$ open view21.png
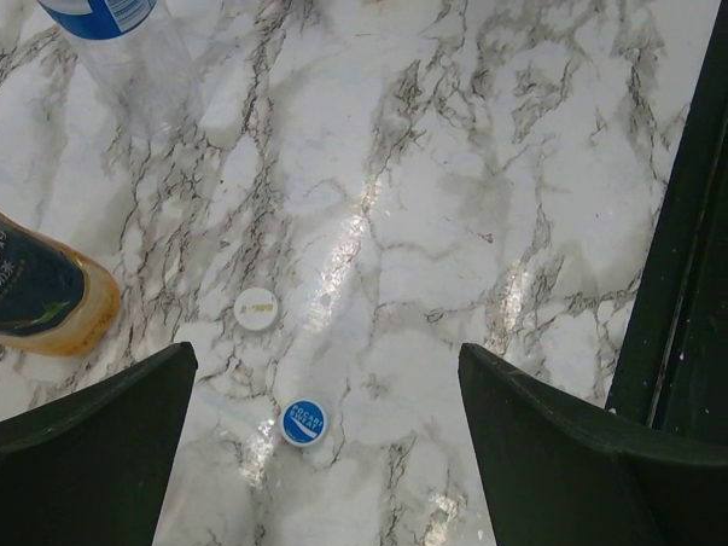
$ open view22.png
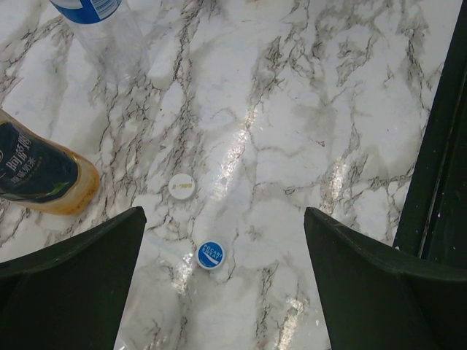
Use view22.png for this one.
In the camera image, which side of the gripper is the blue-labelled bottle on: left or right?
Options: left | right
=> left
